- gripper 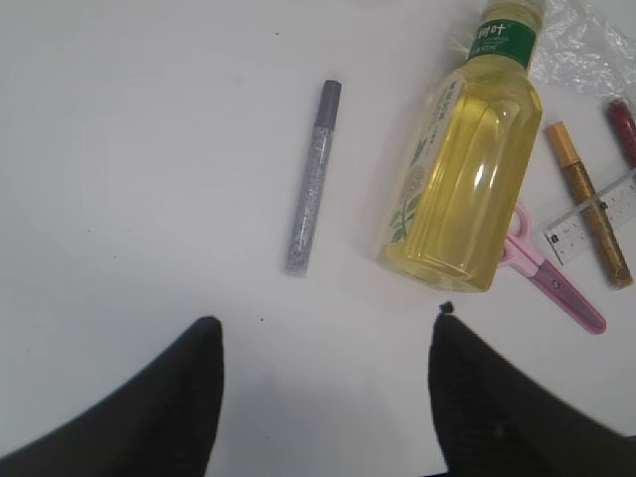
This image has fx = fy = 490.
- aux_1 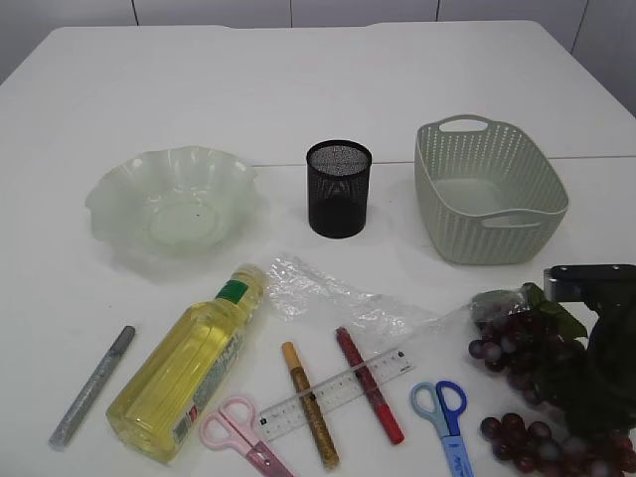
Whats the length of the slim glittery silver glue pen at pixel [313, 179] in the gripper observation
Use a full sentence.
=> The estimated length of the slim glittery silver glue pen at pixel [313, 179] in the gripper observation is 12.8 centimetres.
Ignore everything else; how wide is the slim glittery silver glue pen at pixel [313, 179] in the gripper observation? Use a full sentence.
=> A grasp on the slim glittery silver glue pen at pixel [313, 179] in the gripper observation requires a jaw opening of about 1.5 centimetres.
